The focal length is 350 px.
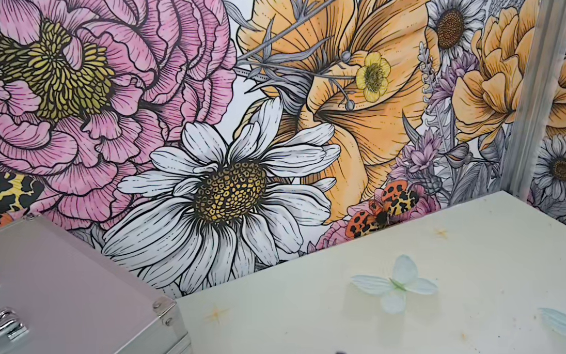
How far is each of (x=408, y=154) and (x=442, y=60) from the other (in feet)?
0.488

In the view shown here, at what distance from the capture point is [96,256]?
33.7 centimetres

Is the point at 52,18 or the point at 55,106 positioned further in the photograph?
the point at 55,106

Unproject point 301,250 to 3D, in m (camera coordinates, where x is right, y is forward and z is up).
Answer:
(0.034, 0.576, -0.114)

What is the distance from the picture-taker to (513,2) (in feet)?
1.728

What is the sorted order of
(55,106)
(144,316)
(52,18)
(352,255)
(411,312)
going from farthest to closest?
(352,255), (411,312), (55,106), (52,18), (144,316)

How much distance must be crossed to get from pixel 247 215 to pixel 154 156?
148mm

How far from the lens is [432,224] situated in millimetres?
589

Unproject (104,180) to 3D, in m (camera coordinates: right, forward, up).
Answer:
(-0.206, 0.432, -0.004)

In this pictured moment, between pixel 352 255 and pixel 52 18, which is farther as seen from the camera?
pixel 352 255

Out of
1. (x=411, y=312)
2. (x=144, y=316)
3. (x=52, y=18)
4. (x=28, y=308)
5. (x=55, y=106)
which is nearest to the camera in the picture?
(x=144, y=316)

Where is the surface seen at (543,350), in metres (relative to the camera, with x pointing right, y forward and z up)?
(0.301, 0.368, -0.187)

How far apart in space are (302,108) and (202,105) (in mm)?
130

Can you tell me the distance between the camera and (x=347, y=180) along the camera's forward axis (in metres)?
0.551

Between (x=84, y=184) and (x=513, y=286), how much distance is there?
22.21 inches

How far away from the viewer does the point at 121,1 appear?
1.224ft

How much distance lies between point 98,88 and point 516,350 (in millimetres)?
542

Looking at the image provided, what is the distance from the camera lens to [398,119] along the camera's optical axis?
0.537 meters

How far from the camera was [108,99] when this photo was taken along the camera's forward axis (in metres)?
0.402

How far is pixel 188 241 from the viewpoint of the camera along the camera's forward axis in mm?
498

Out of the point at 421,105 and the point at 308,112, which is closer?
the point at 308,112

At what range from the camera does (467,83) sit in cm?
55.8

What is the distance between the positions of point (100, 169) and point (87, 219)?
63mm
